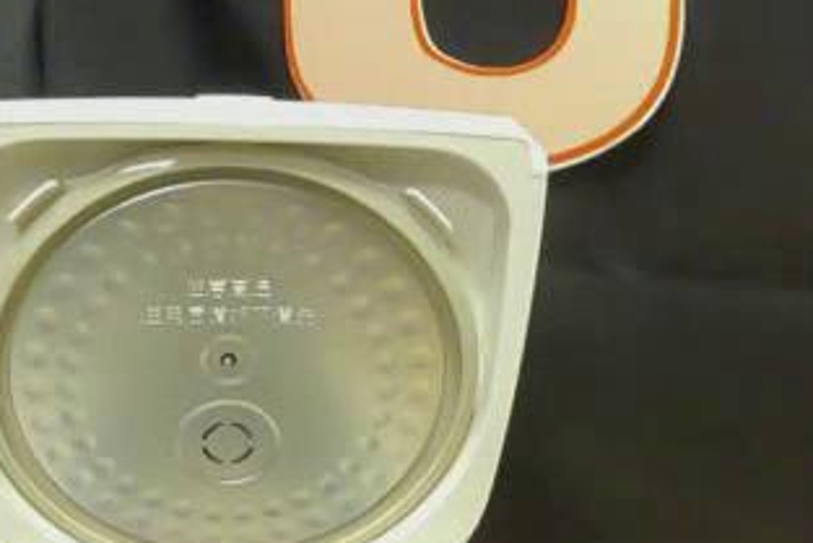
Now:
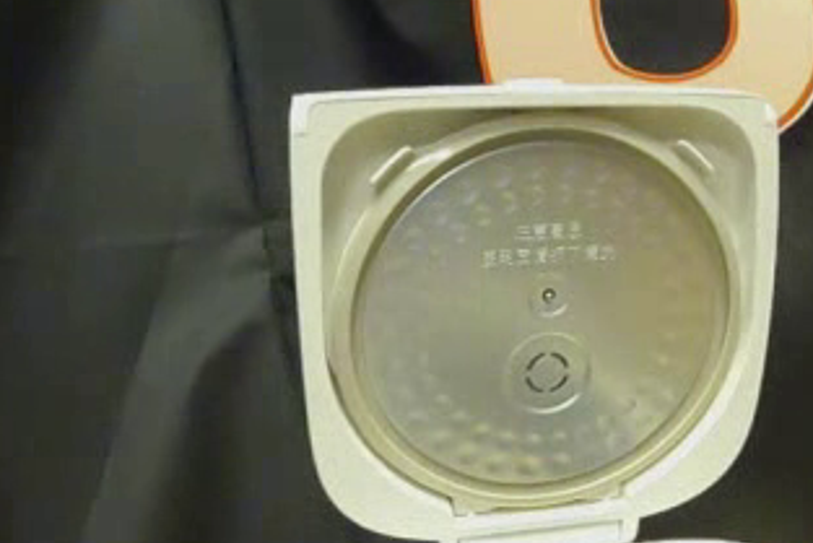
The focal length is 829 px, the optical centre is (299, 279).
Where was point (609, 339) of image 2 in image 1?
[304, 412]
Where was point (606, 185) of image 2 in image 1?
[304, 239]
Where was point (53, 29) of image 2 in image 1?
out of view
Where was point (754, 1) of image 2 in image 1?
out of view
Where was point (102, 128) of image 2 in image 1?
out of view
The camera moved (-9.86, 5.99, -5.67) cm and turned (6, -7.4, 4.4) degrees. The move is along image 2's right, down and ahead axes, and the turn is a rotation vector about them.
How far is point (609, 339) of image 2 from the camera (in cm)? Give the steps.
Match in image 1: (304, 412)
Lens distortion: too large to triangulate
Estimated depth ≈ 37.8 cm
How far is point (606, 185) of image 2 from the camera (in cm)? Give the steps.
Match in image 1: (304, 239)
Lens distortion: too large to triangulate
Estimated depth ≈ 35.9 cm
